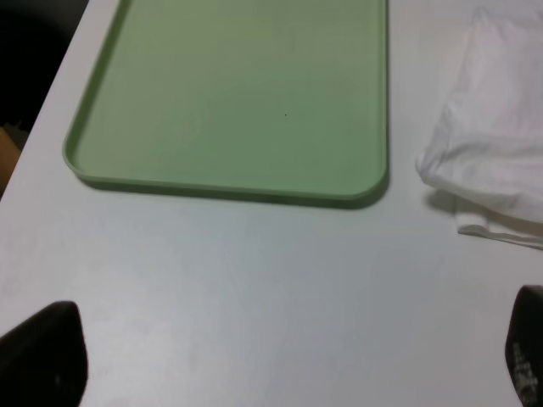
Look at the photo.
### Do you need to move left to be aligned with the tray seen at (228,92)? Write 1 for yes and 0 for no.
1

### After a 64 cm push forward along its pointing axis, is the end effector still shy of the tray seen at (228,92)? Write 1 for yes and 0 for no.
0

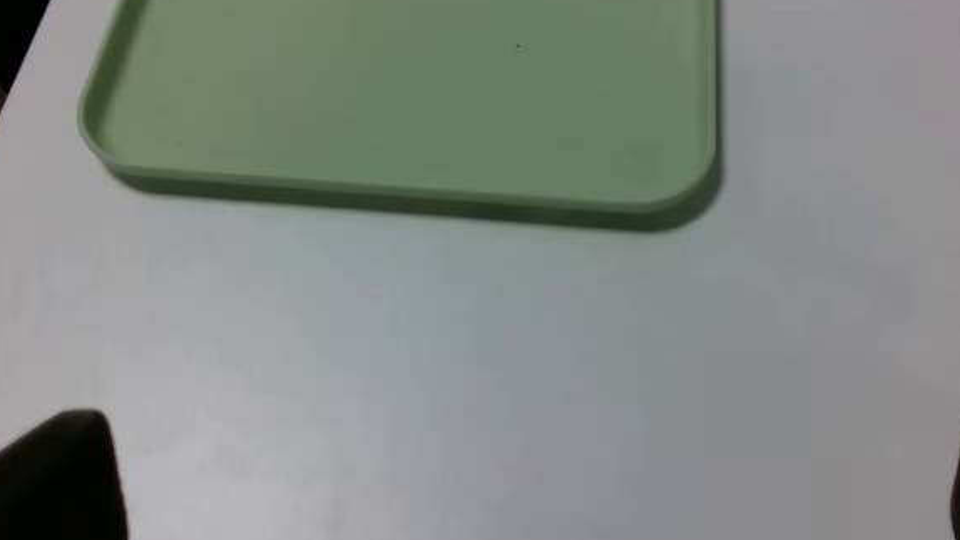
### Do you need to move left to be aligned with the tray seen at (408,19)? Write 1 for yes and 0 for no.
1

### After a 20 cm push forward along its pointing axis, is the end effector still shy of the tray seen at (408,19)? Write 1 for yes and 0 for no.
1

